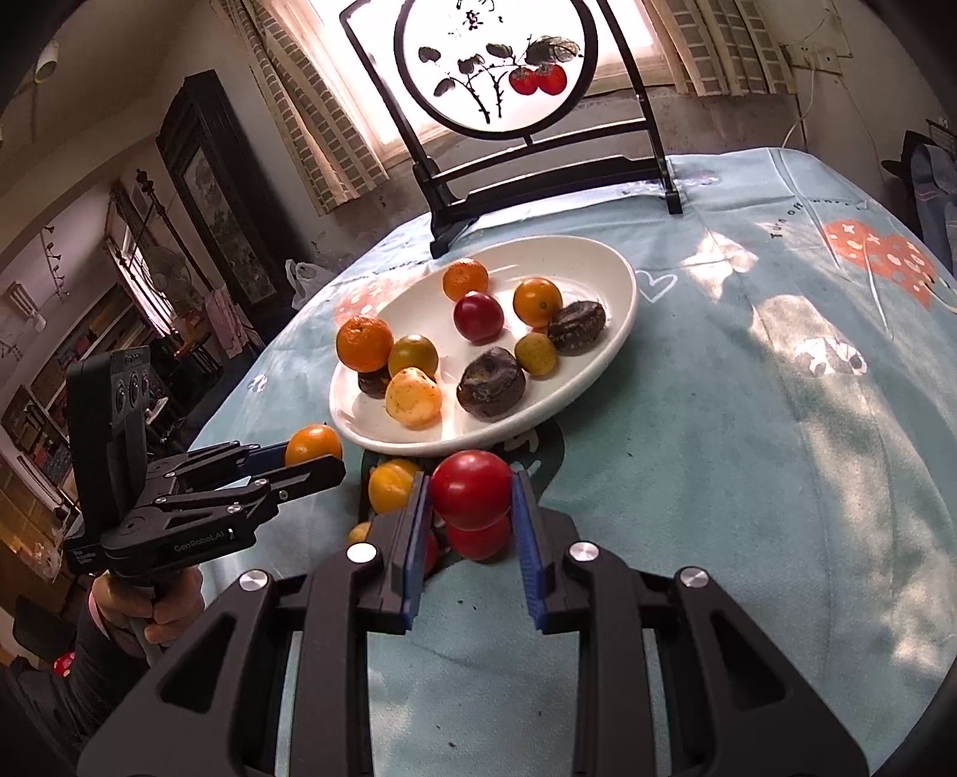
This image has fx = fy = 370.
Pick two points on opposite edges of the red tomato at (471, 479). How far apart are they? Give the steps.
Physical size ≈ 2.9 cm
Edges: (471, 450), (471, 531)
Size in pixels = 531 - 450 = 81 px
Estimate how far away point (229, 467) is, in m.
0.195
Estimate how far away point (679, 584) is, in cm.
6.2
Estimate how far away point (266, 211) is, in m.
1.340
